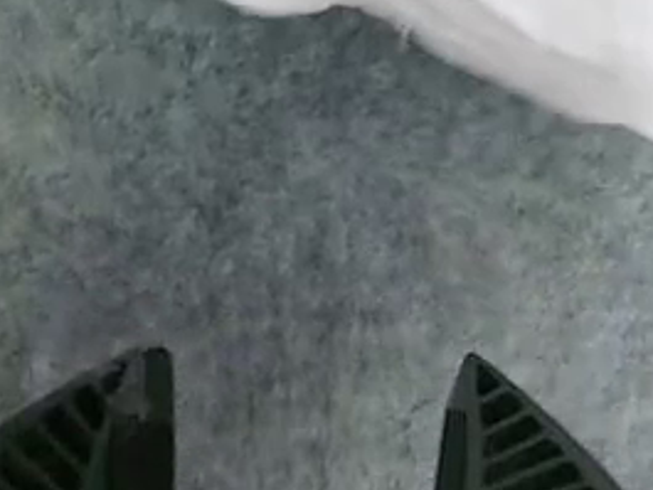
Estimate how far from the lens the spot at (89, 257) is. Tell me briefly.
Its depth is about 8.9 inches.

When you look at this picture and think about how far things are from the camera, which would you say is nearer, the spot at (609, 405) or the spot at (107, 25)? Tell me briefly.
It's the spot at (107, 25).

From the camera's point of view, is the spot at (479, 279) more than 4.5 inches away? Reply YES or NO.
YES

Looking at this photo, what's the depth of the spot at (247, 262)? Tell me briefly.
The spot at (247, 262) sits about 9.2 inches away.

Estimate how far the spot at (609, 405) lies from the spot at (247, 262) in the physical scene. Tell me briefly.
3.5 inches or so.

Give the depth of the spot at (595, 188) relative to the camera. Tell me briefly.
The depth is 9.6 inches.

